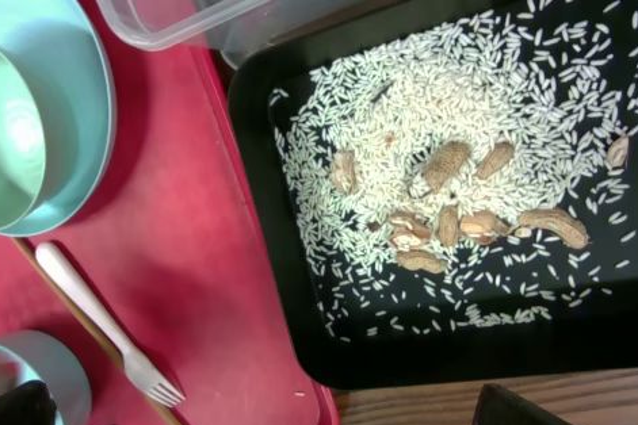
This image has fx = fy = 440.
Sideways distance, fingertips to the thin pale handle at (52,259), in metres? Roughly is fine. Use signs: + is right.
-0.16
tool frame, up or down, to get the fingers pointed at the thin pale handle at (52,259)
down
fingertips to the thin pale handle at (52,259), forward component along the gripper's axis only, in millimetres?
216
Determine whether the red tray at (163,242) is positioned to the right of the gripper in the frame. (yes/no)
No.
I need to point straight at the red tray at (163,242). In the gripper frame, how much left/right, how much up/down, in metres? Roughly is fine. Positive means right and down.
-0.07, 0.05
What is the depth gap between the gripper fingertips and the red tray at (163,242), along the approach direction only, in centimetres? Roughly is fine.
20
